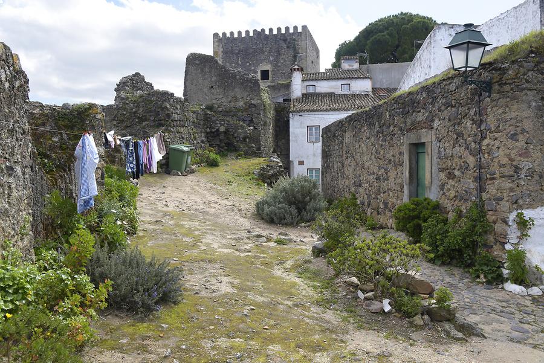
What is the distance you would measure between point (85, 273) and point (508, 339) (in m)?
4.27

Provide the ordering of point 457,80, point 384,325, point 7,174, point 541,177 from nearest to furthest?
point 7,174 < point 384,325 < point 541,177 < point 457,80

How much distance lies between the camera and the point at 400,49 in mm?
35812

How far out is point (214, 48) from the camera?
3981 centimetres

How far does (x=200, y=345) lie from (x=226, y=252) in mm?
3482

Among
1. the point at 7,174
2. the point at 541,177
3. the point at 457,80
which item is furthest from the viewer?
the point at 457,80

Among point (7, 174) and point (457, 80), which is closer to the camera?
point (7, 174)

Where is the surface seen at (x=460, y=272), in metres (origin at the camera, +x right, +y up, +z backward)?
(2.76, -1.33, -6.34)

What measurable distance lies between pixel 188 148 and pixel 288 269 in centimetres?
955

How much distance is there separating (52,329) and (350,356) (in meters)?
2.43

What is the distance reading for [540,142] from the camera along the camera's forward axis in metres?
5.77

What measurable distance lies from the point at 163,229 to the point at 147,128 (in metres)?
8.62

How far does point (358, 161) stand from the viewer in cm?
1178

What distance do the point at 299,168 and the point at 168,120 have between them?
10.5 metres

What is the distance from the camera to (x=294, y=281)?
603cm

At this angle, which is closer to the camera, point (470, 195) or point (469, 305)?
point (469, 305)

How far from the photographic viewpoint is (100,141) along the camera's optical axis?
6.71 m

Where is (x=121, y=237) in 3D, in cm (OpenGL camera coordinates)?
(-205, -76, -589)

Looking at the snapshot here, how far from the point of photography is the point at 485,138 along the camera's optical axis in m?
6.24

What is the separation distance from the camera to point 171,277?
185 inches

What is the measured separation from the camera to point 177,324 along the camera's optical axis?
4.15m

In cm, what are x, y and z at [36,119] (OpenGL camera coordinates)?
(-322, 84, -592)

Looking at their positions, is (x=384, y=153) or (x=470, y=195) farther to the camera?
(x=384, y=153)
